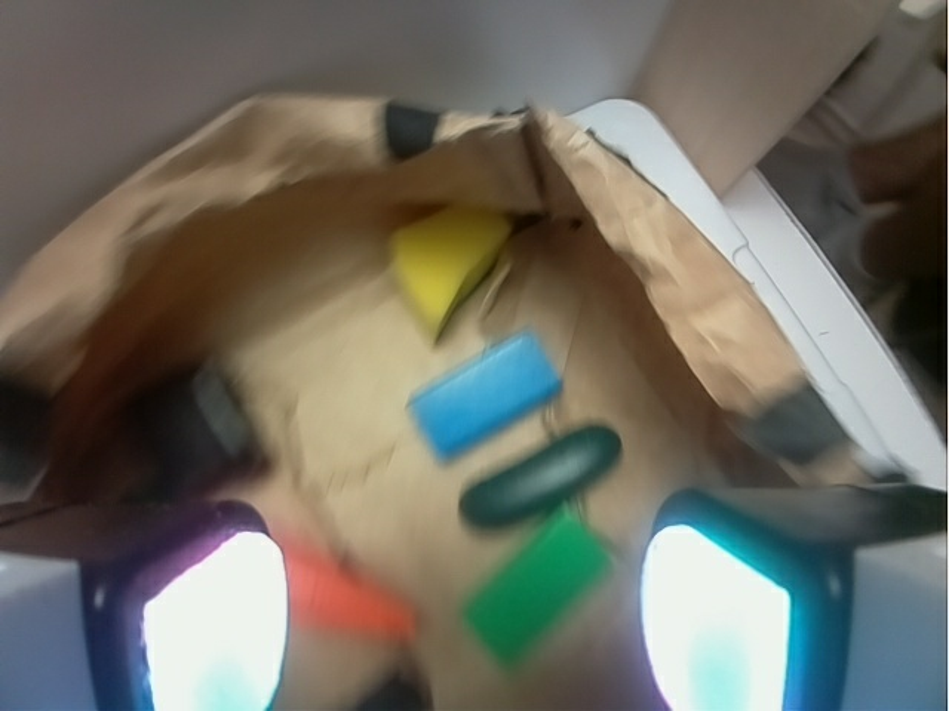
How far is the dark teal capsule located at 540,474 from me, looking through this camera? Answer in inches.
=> 7.2 in
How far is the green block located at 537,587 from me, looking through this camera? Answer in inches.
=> 7.0 in
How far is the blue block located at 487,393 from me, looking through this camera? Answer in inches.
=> 7.7 in
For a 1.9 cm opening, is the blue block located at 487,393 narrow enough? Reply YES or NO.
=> NO
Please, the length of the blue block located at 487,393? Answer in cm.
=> 5.9 cm
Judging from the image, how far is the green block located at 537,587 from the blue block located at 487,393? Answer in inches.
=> 3.0 in
